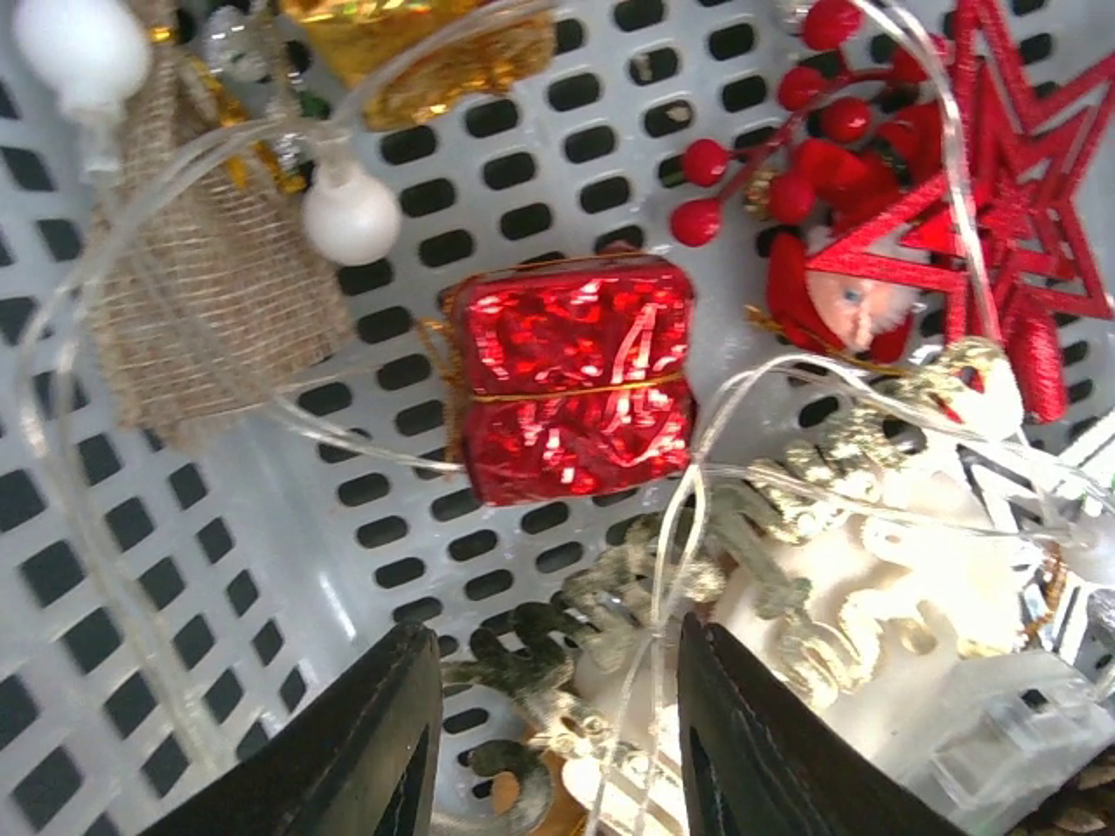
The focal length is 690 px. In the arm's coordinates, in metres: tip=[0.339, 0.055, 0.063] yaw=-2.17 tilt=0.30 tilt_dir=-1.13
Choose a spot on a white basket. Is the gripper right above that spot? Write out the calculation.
White basket: pixel (276, 549)
Where the gripper would land: (531, 548)
Gap right in the image ≈ -0.049 m
Gap up in the image ≈ 0.001 m
Image right, in the arm's axes = (cos(yaw), sin(yaw)) = (cos(-2.17), sin(-2.17)) = (-0.564, -0.826)
Image up, in the arm's axes = (-sin(yaw), cos(yaw)) = (0.826, -0.564)
Move = gap right * image right + gap up * image up = -0.049 * (-0.564, -0.826) + 0.001 * (0.826, -0.564) = (0.028, 0.040) m
New position = tip + move = (0.339, 0.055) + (0.028, 0.040) = (0.367, 0.095) m
Length of the move = sqrt(0.028^2 + 0.040^2) = 0.049 m
Lined up (within 0.02 m)? 0.049 >= 0.02, so no
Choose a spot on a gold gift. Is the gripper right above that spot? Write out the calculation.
Gold gift: pixel (358, 35)
Where the gripper would land: (531, 548)
Gap right in the image ≈ -0.025 m
Gap up in the image ≈ 0.082 m
Image right, in the arm's axes = (cos(yaw), sin(yaw)) = (cos(-2.17), sin(-2.17)) = (-0.564, -0.826)
Image up, in the arm's axes = (-sin(yaw), cos(yaw)) = (0.826, -0.564)
Move = gap right * image right + gap up * image up = -0.025 * (-0.564, -0.826) + 0.082 * (0.826, -0.564) = (0.082, -0.026) m
New position = tip + move = (0.339, 0.055) + (0.082, -0.026) = (0.421, 0.029) m
Length of the move = sqrt(0.082^2 + (-0.026)^2) = 0.086 m
Lined up (within 0.02 m)? 0.086 >= 0.02, so no
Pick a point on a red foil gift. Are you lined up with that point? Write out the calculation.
Red foil gift: pixel (570, 347)
Where the gripper would land: (531, 548)
Gap right in the image ≈ 0.002 m
Gap up in the image ≈ 0.043 m
Image right, in the arm's axes = (cos(yaw), sin(yaw)) = (cos(-2.17), sin(-2.17)) = (-0.564, -0.826)
Image up, in the arm's axes = (-sin(yaw), cos(yaw)) = (0.826, -0.564)
Move = gap right * image right + gap up * image up = 0.002 * (-0.564, -0.826) + 0.043 * (0.826, -0.564) = (0.034, -0.026) m
New position = tip + move = (0.339, 0.055) + (0.034, -0.026) = (0.373, 0.029) m
Length of the move = sqrt(0.034^2 + (-0.026)^2) = 0.043 m
Lined up (within 0.02 m)? 0.043 >= 0.02, so no
